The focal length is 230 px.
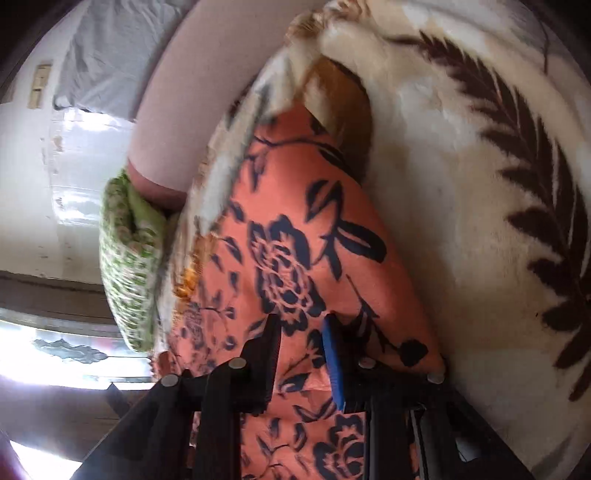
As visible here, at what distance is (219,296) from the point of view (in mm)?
210

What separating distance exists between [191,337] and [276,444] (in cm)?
19.0

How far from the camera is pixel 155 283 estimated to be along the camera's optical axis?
1.644 feet

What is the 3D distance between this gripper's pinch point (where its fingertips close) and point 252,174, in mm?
96

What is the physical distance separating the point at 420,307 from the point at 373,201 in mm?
60

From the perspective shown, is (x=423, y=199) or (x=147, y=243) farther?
(x=147, y=243)

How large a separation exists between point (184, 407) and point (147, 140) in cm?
51.8

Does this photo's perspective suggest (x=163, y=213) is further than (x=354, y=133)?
Yes

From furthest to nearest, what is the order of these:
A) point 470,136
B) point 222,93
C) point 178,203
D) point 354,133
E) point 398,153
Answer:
point 178,203
point 222,93
point 354,133
point 398,153
point 470,136

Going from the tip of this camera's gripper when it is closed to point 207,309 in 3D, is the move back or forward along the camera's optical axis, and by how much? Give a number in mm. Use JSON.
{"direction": "forward", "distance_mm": 103}

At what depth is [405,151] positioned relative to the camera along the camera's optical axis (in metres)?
0.100

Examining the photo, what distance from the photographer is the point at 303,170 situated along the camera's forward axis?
0.106 metres

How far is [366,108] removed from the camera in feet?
0.391

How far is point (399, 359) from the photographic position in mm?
76

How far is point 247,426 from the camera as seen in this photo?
17.1 centimetres

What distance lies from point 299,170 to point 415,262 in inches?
2.80

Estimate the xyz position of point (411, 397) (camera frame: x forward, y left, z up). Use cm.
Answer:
(5.5, -3.5, -4.3)

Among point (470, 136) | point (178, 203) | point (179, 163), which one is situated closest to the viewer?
point (470, 136)

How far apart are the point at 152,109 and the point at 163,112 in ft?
0.132

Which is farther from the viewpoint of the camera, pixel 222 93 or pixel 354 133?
pixel 222 93

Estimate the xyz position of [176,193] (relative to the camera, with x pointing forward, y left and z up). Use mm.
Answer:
(463, 291, 156)

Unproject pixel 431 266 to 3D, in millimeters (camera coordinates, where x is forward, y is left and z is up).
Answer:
(86, -57, -3)

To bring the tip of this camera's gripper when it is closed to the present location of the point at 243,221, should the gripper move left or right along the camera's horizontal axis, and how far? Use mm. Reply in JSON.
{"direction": "left", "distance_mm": 41}

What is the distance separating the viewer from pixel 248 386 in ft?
0.220

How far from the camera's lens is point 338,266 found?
99 millimetres

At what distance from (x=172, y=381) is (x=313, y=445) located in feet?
0.347

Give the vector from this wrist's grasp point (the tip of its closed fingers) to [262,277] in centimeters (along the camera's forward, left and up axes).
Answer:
(2.6, 2.7, 2.4)
